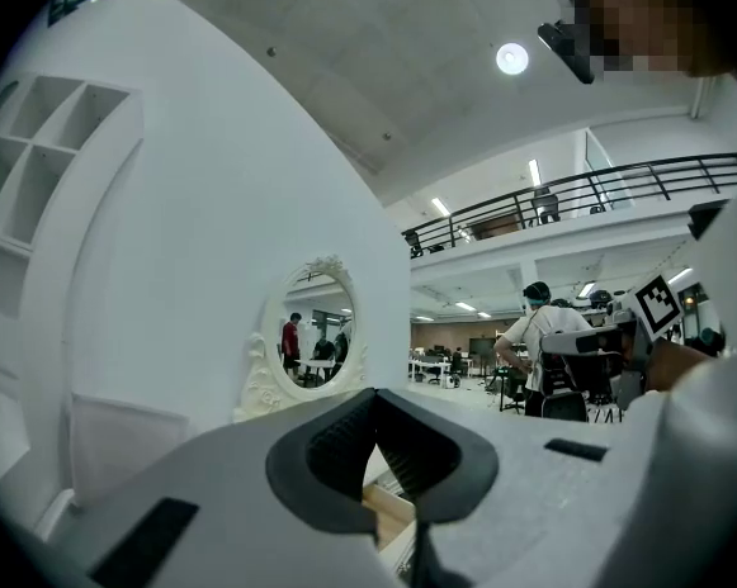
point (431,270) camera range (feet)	11.8
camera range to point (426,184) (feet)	13.7
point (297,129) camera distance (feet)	3.1
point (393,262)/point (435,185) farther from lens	point (435,185)
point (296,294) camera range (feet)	2.8
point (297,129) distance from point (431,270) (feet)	10.5
